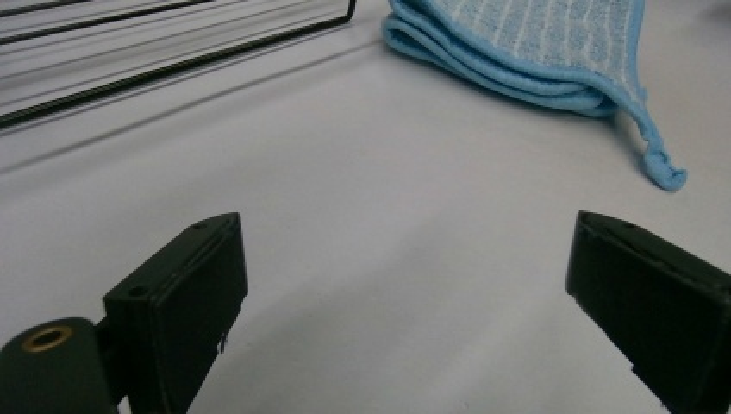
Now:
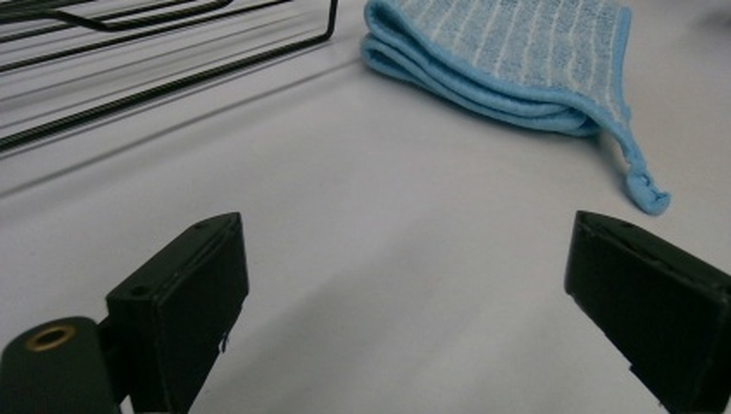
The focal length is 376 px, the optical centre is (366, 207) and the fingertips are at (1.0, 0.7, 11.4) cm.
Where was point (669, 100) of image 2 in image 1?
[682, 85]
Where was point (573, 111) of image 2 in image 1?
[591, 90]
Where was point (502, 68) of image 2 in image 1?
[521, 48]
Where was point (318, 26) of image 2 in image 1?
[338, 9]
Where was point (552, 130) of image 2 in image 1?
[570, 109]
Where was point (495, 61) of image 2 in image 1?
[514, 42]
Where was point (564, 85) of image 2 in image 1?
[583, 65]
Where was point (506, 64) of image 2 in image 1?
[524, 45]
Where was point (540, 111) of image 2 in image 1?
[559, 90]
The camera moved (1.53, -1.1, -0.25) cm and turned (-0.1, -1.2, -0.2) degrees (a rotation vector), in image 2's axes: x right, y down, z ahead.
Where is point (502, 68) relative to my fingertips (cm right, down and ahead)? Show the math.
In image 1: (521, 48)
Lens distortion: small
Corrected for the turn = (521, 48) rotated by (0.1, 1.2, 0.2) degrees = (531, 46)
Disparity in x = 531 - 502 = 29 px
Pixels from centre = 531 - 366 = 165 px
Depth = (focal length · move right - pixels from centre · move ahead) / disparity = (376 · 1.53 - 165 · (-0.25)) / 29 = (575.28 - (-41.25)) / 29 = 616.53 / 29 = 21.3 cm
Right of the camera = (x - centre x) · depth / focal length = (502 - 366) · 21.3 / 376 = 7.7 cm
Down from the camera = (y - centre y) · depth / focal length = (68 - 207) · 21.3 / 376 = -7.9 cm
From the fingertips = (right, down, depth) - fingertips = (7.7, -7.9, 21.3) - (1.0, 0.7, 11.4) = (6.7, -8.6, 9.9) cm
Between the fingers? no
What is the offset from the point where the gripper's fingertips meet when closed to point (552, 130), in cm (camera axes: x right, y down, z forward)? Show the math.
In image 1: (570, 109)
Lens distortion: small
Corrected for the turn = (570, 109) rotated by (0.1, 1.2, 0.2) degrees = (581, 108)
Disparity in x = 581 - 552 = 29 px
Pixels from centre = 581 - 366 = 215 px
Depth = (focal length · move right - pixels from centre · move ahead) / disparity = (376 · 1.53 - 215 · (-0.25)) / 29 = (575.28 - (-53.75)) / 29 = 629.03 / 29 = 21.7 cm
Right of the camera ≈ 10.9 cm
Down from the camera ≈ -4.5 cm
From the fingertips = (right, down, depth) - fingertips = (10.9, -4.5, 21.7) - (1.0, 0.7, 11.4) = (9.9, -5.2, 10.3) cm
Between the fingers? no
